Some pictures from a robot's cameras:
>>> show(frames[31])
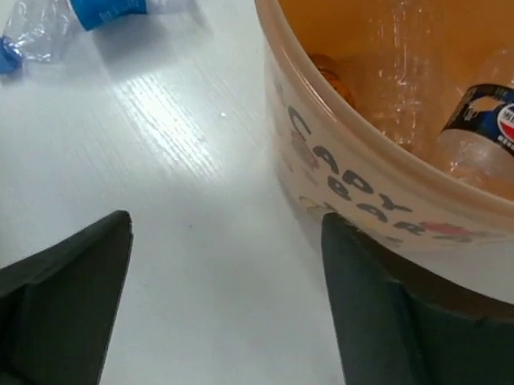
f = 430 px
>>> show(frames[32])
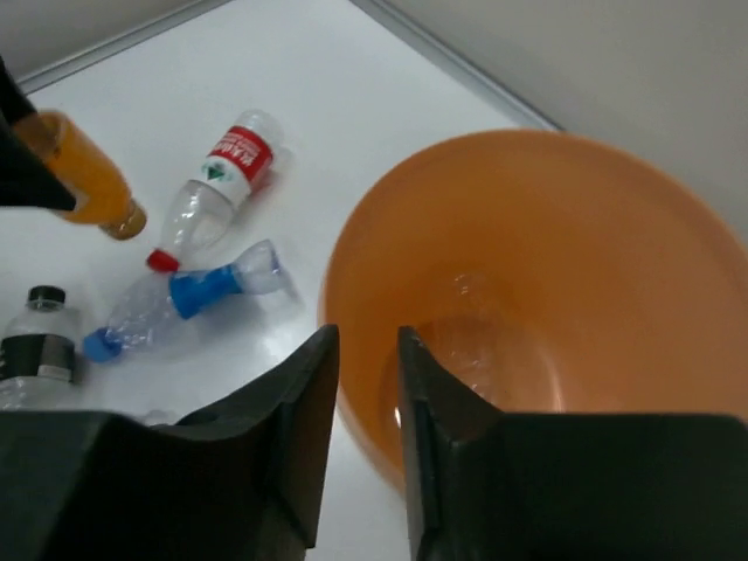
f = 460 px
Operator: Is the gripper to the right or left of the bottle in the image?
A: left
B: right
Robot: B
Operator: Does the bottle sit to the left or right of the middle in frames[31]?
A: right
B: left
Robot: B
